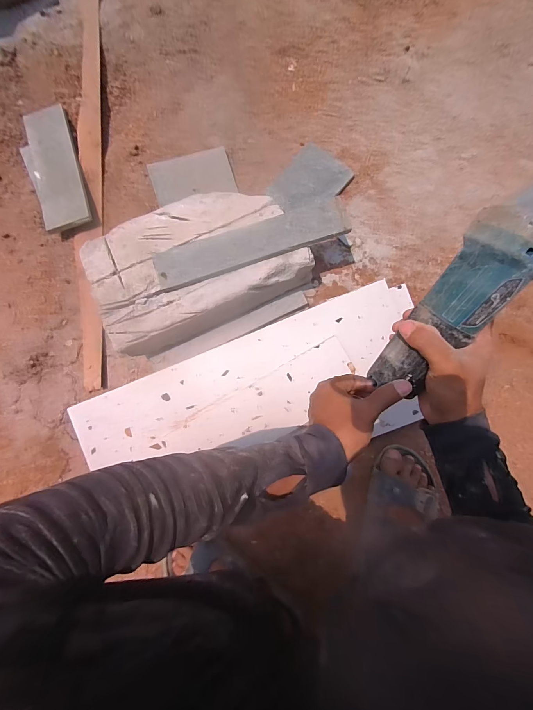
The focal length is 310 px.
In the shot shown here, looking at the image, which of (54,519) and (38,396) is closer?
(54,519)

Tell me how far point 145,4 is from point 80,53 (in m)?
0.178

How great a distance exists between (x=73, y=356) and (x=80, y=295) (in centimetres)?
12.3

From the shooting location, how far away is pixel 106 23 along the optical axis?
681 millimetres

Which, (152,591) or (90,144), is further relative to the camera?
(90,144)

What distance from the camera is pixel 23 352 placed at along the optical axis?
0.586 metres

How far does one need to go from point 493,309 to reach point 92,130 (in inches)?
31.69

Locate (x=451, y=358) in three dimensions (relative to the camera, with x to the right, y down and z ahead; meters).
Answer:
(0.172, 0.003, 0.285)

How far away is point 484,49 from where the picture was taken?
63.5 centimetres

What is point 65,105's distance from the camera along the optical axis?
2.200 ft

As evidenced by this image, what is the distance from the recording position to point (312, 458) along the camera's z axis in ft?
0.846

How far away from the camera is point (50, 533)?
174 mm

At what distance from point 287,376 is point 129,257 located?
325mm

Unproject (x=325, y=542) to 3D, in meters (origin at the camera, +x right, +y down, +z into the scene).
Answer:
(0.101, 0.322, 0.526)

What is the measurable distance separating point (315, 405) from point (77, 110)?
2.722 ft

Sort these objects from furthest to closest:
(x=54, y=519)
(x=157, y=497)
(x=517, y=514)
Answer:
1. (x=517, y=514)
2. (x=157, y=497)
3. (x=54, y=519)

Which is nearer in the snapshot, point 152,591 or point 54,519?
point 54,519

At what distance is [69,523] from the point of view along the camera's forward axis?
0.181 meters

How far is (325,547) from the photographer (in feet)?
1.726

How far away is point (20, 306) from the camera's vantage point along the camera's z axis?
605 mm

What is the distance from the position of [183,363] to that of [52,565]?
0.385m

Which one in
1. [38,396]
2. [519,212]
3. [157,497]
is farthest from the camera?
[38,396]

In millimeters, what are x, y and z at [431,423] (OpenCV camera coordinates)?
(177, 74, 328)
